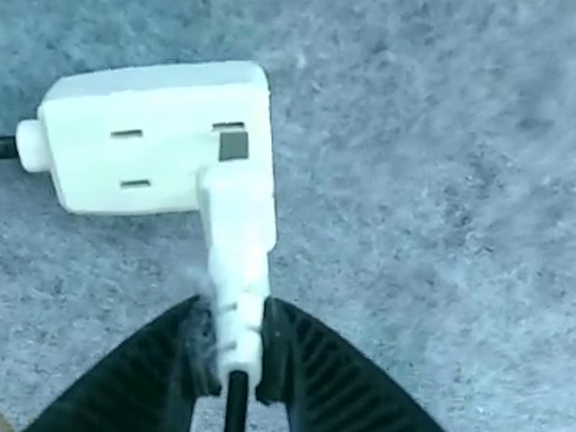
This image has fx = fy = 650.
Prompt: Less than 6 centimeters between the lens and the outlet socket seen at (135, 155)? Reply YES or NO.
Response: NO

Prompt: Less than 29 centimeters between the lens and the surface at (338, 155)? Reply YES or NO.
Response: YES

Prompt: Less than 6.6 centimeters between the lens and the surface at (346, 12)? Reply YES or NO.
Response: NO

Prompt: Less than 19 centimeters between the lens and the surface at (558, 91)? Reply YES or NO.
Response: YES

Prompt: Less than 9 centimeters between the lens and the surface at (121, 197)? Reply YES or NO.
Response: NO

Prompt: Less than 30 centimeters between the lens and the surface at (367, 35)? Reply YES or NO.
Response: YES

